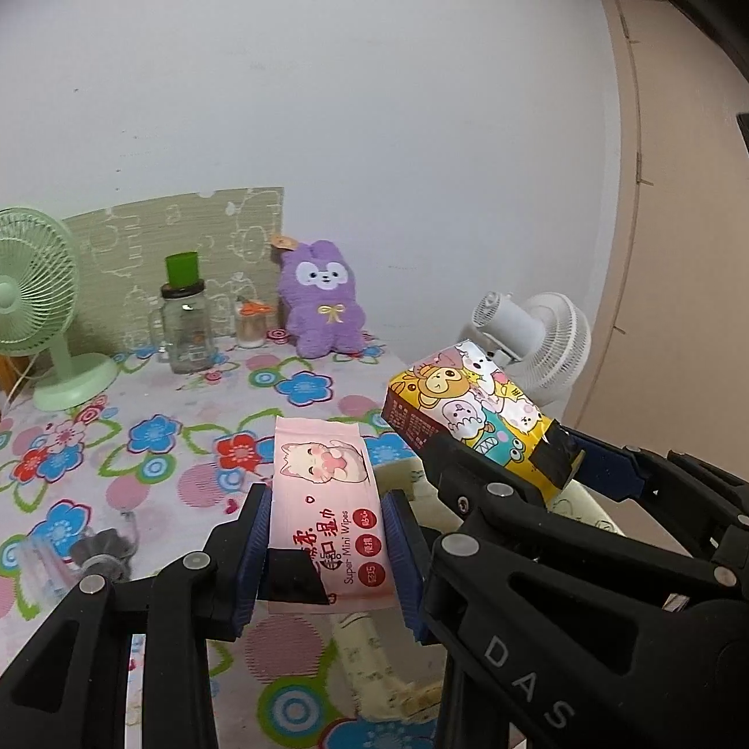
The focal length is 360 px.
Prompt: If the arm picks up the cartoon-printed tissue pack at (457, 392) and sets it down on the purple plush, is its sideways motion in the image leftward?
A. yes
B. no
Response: A.

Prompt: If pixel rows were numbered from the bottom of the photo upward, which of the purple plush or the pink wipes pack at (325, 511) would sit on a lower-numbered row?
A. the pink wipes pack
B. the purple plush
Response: A.

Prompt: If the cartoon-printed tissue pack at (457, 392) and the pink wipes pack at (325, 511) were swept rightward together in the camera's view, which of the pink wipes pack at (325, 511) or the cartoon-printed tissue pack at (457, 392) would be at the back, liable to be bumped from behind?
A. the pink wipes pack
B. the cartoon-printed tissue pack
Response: A.

